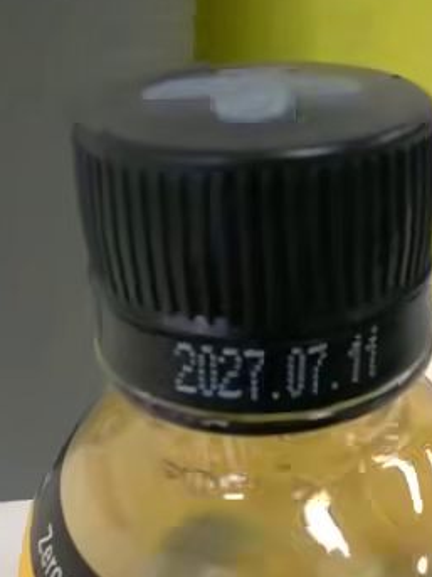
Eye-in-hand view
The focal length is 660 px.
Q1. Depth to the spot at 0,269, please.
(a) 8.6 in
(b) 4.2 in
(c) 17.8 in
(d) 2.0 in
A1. (a) 8.6 in

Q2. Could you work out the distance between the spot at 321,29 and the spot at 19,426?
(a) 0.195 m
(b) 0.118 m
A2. (a) 0.195 m

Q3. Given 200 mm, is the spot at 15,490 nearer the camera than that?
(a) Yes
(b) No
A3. (b) No

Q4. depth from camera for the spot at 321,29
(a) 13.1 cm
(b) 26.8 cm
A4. (b) 26.8 cm

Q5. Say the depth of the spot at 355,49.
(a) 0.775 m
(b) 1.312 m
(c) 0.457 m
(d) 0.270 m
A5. (d) 0.270 m

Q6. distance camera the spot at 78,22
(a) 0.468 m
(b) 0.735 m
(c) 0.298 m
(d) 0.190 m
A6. (d) 0.190 m

